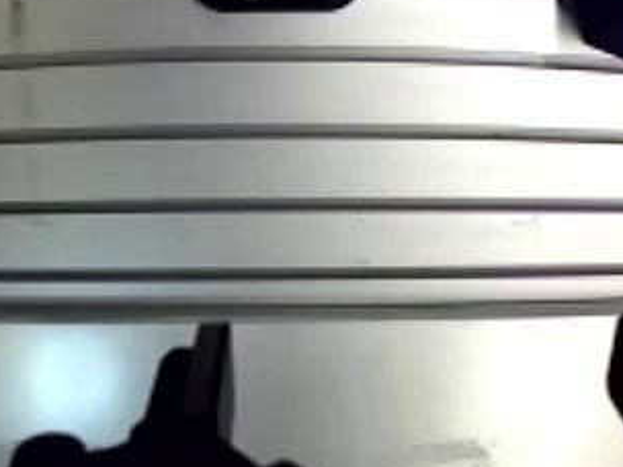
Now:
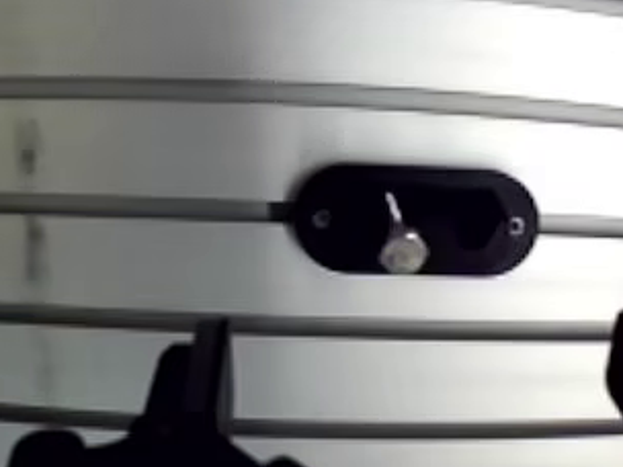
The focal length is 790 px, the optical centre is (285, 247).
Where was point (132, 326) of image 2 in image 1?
[86, 63]
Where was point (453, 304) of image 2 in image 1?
[311, 33]
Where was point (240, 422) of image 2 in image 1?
[164, 126]
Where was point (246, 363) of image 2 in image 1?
[165, 83]
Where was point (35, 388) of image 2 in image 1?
[20, 115]
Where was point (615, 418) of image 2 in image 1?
[453, 124]
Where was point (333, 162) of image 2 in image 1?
out of view
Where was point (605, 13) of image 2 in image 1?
out of view
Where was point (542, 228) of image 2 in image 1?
out of view
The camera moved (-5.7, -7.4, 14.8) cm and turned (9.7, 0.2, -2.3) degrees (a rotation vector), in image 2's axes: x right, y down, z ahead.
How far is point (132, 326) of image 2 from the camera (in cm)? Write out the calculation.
In image 1: (86, 63)
Lens distortion: too large to triangulate
Depth ≈ 34.3 cm
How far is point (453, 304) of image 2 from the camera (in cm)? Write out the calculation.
In image 1: (311, 33)
Lens distortion: too large to triangulate
Depth ≈ 34.1 cm
